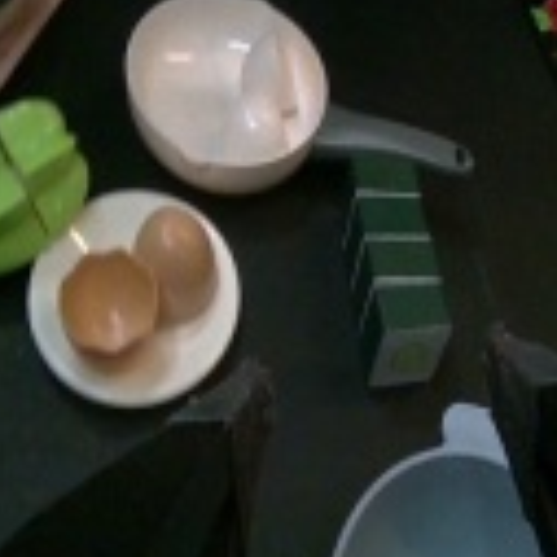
Prompt: Can you measure pixel column 243, row 300 to the dark green block at column 388, row 274?
Options: 134 millimeters | 238 millimeters | 76 millimeters
Response: 76 millimeters

Prompt: How much distance lies between pixel column 111, row 326 and pixel column 243, row 243, point to point?
Options: 55 millimeters | 33 millimeters | 92 millimeters
Response: 92 millimeters

Prompt: Guess how far the white pan at column 234, row 89 is from the lens.
Options: 174 millimeters | 270 millimeters | 650 millimeters | 419 millimeters
Response: 419 millimeters

Prompt: What depth does the camera see the dark green block at column 388, row 274 at?
Options: 1085 millimeters | 333 millimeters | 601 millimeters | 1959 millimeters
Response: 333 millimeters

Prompt: closer to camera: pixel column 67, row 388 or pixel column 243, row 243?
Options: pixel column 67, row 388 | pixel column 243, row 243
Response: pixel column 67, row 388

Prompt: Check whether the distance from the camera to pixel column 230, row 317 is below 200 millimeters.
Options: No | Yes
Response: No

Prompt: Which sits closer to the camera, pixel column 111, row 326 or pixel column 317, row 2, in this frame?
Options: pixel column 111, row 326 | pixel column 317, row 2
Response: pixel column 111, row 326

